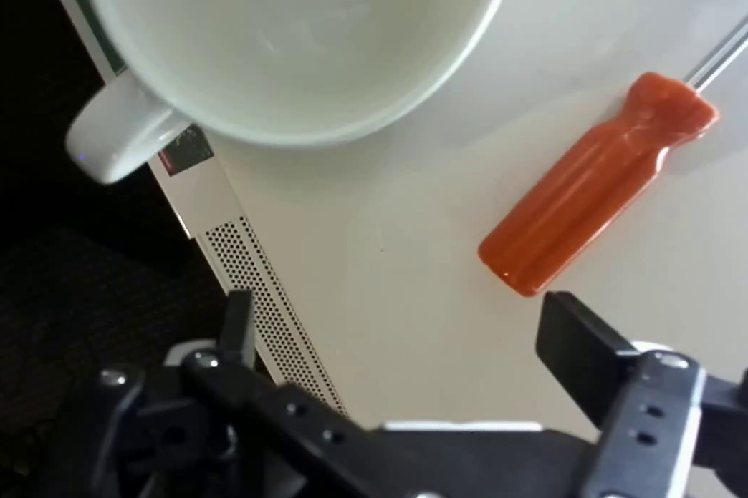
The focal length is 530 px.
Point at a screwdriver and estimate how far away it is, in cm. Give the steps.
Position in the image: (581, 197)
Endpoints: (608, 120), (659, 172)
Span in the image = sqrt((659 - 608)**2 + (172 - 120)**2) = 73 px
Physical span ~ 2.4 cm
Distance from the camera = focal length * physical span / span in the image = 530 * 2.4 / 73 = 17.4 cm
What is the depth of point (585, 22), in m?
0.19
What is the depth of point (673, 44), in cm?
19.1
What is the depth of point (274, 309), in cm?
43.7
